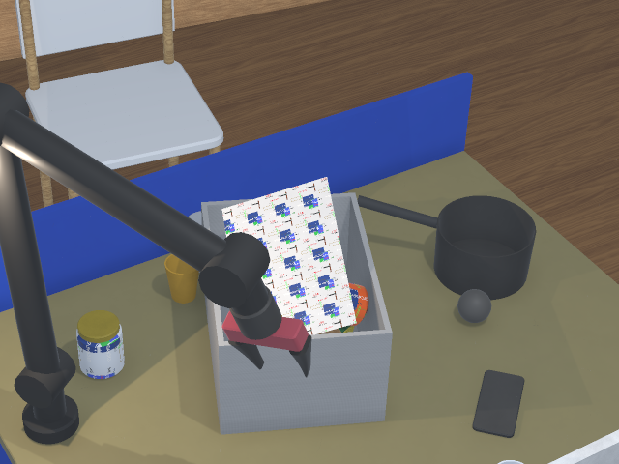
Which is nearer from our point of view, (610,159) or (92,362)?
(92,362)

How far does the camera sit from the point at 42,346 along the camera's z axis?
229.5cm

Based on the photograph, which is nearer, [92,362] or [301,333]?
[301,333]

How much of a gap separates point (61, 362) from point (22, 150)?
499mm

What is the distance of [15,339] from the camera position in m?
2.620

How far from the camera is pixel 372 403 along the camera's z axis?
2.447 metres

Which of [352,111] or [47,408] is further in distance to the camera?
[352,111]

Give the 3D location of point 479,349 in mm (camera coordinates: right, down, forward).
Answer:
(329, 228, 2633)

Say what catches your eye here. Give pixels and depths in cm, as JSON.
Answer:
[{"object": "pot", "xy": [477, 236], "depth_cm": 288.7}, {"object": "phone", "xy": [498, 404], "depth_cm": 250.9}]

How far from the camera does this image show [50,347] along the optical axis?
2.310 m

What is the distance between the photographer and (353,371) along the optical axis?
7.837ft

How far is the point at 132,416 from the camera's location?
2.474 metres

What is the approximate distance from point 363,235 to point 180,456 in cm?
53.1

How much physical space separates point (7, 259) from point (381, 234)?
96.1cm

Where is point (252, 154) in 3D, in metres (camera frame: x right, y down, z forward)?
(-0.117, -0.161, 2.817)

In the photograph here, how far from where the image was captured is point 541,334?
8.759 ft

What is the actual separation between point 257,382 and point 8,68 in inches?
99.83

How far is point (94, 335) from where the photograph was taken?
2478mm
